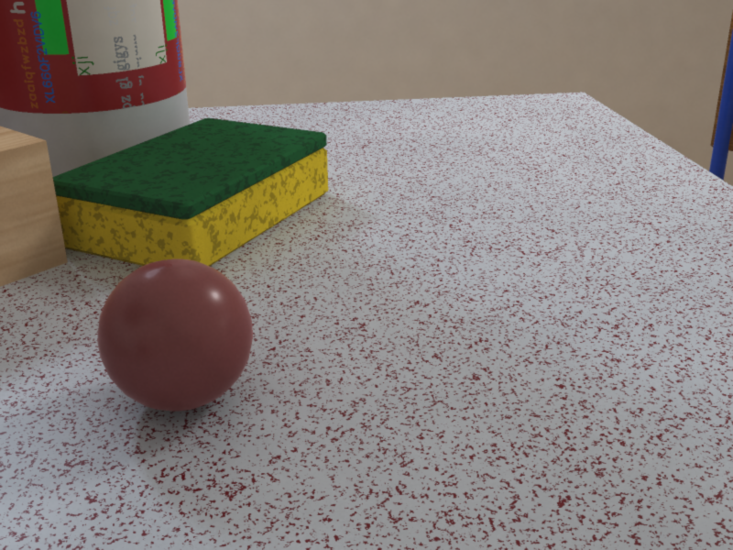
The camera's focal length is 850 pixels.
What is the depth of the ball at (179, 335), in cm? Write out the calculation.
Actual span ≈ 3.8 cm
Edge pixels: (97, 335), (252, 335)
Span in pixels = 252 − 97 = 155 px
Depth = focal length × actual span / span in pixels = 850 × 3.8 / 155 = 20.8 cm
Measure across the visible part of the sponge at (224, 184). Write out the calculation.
Actual span ≈ 11.5 cm
Edge pixels: (65, 247), (324, 146)
Span in pixels = √((324 − 65)² + (247 − 146)²) = 278 px
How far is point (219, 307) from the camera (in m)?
0.21
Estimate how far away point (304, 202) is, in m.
0.36
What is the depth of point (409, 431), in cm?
21.7
